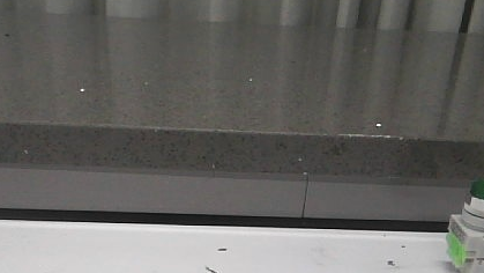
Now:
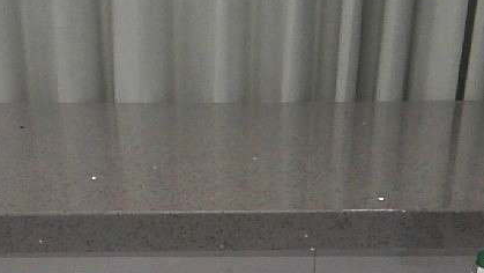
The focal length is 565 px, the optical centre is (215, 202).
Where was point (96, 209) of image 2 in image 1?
[84, 121]
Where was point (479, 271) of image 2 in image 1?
[473, 200]
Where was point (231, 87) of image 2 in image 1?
[228, 6]
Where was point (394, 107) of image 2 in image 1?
[396, 35]
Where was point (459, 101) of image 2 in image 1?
[462, 33]
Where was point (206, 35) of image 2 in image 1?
out of view
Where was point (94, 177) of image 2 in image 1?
[82, 89]
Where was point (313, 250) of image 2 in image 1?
[306, 175]
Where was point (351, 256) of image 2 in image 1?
[344, 182]
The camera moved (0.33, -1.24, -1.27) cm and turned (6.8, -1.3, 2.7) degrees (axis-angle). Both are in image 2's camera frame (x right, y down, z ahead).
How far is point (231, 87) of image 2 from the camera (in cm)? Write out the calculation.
Same point in image 1: (228, 6)
Lens distortion: small
Without the rotation = (228, 6) rotated by (-6.8, 1.3, -2.7) degrees = (233, 78)
Parallax in y = 78 − 87 = -9 px, too small to triangulate
Depth ≈ 111.4 cm
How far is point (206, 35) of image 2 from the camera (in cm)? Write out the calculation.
Same point in image 1: out of view, so can't triangulate
Depth ≈ 108.4 cm
